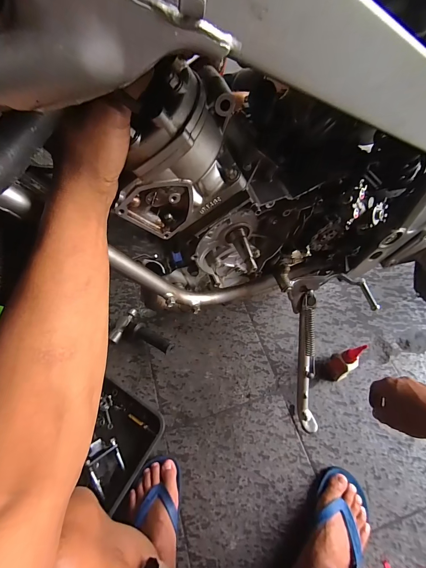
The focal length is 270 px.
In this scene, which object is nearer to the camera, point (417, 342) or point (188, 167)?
point (188, 167)

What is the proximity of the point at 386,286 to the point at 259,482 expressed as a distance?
2.062 feet

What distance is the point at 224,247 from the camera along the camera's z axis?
1.365ft

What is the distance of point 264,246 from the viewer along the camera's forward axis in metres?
0.428

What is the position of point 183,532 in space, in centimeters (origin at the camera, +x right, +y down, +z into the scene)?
(-5.9, 50.1, 55.2)

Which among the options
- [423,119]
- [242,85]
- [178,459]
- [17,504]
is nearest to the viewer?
[17,504]

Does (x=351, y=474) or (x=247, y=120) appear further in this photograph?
(x=351, y=474)

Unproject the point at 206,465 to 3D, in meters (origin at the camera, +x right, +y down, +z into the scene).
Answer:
(-0.015, 0.402, 0.607)

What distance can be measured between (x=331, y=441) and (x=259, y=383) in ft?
0.644

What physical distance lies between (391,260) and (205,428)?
52.5cm

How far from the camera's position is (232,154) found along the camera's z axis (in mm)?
319

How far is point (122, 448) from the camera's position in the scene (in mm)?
614

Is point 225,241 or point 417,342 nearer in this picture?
point 225,241

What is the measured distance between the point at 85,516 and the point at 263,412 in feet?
1.563

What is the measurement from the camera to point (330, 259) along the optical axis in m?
0.450

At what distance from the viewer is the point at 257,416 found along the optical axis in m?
0.650

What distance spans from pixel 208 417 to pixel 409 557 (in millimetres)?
451

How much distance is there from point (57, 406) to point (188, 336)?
0.561 metres

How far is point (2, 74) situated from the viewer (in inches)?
4.85

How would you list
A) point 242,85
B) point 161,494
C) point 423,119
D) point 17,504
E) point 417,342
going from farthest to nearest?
point 417,342 > point 161,494 > point 242,85 > point 423,119 > point 17,504

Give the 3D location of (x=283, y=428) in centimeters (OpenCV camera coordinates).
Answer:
(16.5, 33.7, 63.7)

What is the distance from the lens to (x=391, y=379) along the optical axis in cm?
40.8

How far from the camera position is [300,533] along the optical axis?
541 millimetres
